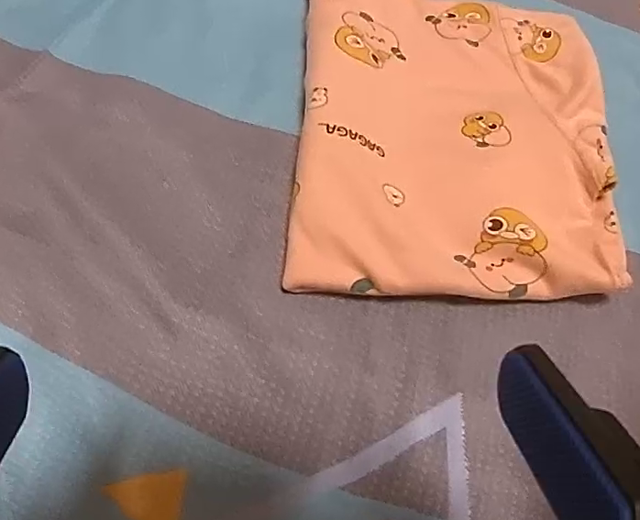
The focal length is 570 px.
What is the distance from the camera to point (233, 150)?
29.4 cm

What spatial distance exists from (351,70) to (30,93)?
19.2 cm

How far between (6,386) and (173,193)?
0.186m

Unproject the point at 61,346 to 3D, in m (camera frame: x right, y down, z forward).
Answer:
(-0.111, 0.040, 0.225)

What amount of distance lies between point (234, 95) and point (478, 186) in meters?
0.149

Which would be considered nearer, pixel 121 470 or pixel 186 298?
pixel 121 470

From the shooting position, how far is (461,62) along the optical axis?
32.4cm

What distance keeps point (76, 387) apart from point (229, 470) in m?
0.073

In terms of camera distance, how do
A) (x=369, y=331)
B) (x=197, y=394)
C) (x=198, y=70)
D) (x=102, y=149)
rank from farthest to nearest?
(x=198, y=70) → (x=102, y=149) → (x=369, y=331) → (x=197, y=394)

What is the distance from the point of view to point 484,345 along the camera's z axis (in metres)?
0.254

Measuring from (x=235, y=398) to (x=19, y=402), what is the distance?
129 mm

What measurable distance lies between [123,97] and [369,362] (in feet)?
0.668

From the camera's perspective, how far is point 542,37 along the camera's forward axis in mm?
324

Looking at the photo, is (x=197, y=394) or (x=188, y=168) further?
(x=188, y=168)

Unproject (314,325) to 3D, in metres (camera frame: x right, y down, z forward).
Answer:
(-0.002, 0.029, 0.249)

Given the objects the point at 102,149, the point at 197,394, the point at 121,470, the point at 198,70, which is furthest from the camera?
the point at 198,70

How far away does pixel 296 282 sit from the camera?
0.821 feet

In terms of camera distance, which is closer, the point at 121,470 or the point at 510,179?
the point at 121,470

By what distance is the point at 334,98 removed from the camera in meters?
0.279

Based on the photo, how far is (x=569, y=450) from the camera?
8.4 centimetres

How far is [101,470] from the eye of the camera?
0.202m

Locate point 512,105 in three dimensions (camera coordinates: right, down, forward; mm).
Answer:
(111, -84, 298)

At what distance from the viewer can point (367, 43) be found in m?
0.307
